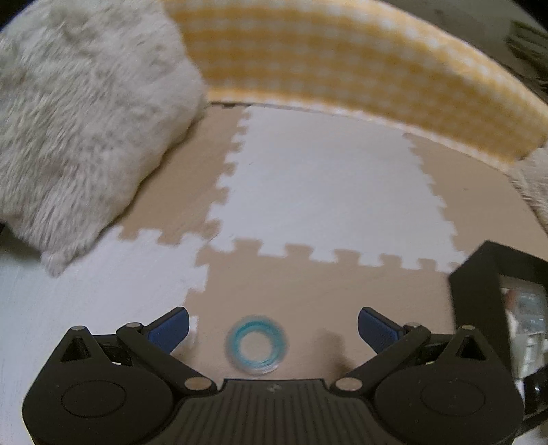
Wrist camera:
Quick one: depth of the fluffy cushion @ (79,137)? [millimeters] 157 mm
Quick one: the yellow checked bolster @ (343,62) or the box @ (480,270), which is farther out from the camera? the yellow checked bolster
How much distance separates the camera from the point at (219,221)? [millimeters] 244 mm
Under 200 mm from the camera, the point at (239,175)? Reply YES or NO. NO
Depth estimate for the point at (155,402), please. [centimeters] 4.9 cm
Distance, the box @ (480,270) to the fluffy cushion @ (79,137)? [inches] 14.6 in
